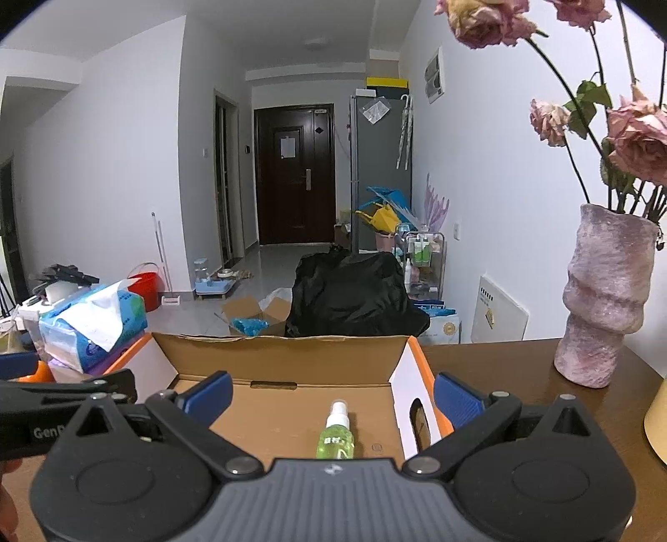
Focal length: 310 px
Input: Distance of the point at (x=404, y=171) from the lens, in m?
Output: 2.637 meters or so.
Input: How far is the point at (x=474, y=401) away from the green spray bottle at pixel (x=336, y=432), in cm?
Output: Close to 19.2 centimeters.
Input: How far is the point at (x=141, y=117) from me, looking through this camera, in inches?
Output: The camera is 77.6 inches from the point at (x=141, y=117).
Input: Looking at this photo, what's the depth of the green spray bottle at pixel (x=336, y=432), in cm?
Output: About 26.2 centimeters from the camera.
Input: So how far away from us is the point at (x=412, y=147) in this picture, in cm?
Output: Depth: 253.3 centimeters.
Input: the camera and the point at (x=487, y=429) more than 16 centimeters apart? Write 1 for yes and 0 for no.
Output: 0
